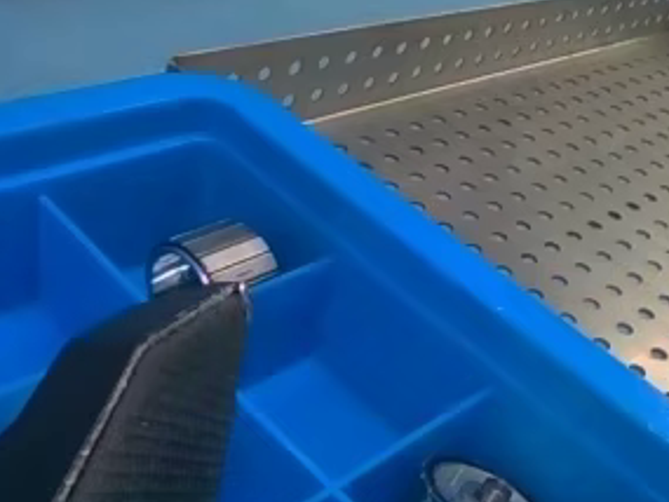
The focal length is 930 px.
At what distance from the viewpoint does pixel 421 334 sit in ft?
0.750

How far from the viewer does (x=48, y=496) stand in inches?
2.63

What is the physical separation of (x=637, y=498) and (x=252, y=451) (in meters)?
0.084

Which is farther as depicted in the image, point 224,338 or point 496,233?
point 496,233

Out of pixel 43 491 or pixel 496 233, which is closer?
pixel 43 491

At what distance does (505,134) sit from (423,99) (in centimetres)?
4.1

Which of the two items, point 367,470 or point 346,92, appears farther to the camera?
point 346,92

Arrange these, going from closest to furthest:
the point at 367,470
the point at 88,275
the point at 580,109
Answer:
the point at 367,470
the point at 88,275
the point at 580,109

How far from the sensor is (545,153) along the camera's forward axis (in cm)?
39.5

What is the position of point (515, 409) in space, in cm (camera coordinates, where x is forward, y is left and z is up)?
(21.3, -4.2, -3.7)

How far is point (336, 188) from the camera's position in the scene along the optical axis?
0.241 m

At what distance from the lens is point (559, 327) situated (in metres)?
0.212

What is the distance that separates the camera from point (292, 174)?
0.821ft

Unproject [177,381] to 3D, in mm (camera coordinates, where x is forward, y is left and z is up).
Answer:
(86, 14, -12)

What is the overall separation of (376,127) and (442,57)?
0.057m

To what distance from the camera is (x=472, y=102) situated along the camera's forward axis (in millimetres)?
421

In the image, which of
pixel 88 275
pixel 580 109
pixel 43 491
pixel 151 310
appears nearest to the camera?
pixel 43 491

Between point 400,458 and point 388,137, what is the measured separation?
0.202 meters

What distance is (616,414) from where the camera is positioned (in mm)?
196

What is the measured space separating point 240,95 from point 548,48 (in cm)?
25.3

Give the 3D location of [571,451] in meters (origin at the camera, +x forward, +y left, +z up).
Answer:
(0.204, -0.054, -0.045)

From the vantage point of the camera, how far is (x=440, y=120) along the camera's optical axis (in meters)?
0.402

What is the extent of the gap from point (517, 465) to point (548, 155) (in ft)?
0.680
